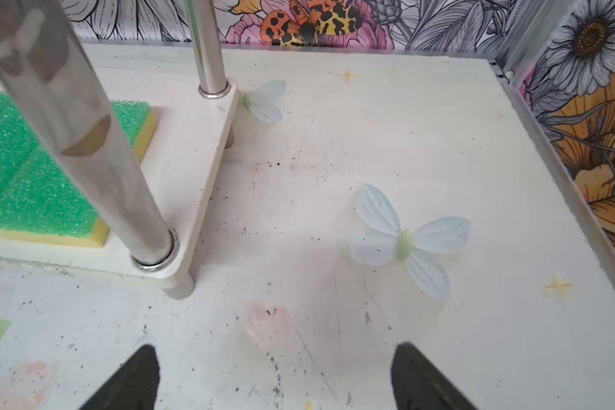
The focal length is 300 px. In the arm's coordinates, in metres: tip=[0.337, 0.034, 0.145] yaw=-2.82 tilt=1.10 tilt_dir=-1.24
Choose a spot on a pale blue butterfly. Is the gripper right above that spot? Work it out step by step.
Pale blue butterfly: pixel (389, 243)
Where the gripper would land: (276, 395)
Gap right in the image ≈ 0.103 m
Gap up in the image ≈ 0.108 m
Image right, in the arm's axes = (cos(yaw), sin(yaw)) = (cos(-2.82), sin(-2.82)) = (-0.949, -0.316)
Image up, in the arm's axes = (-sin(yaw), cos(yaw)) = (0.316, -0.949)
Move = gap right × image right + gap up × image up = 0.103 × (-0.949, -0.316) + 0.108 × (0.316, -0.949) = (-0.064, -0.135) m
Goal = tip + move = (0.337, 0.034) + (-0.064, -0.135) = (0.273, -0.101) m
Distance to move = √((-0.064)² + (-0.135)²) = 0.149 m
Lined up (within 0.02 m)? 0.149 ≥ 0.02, so no
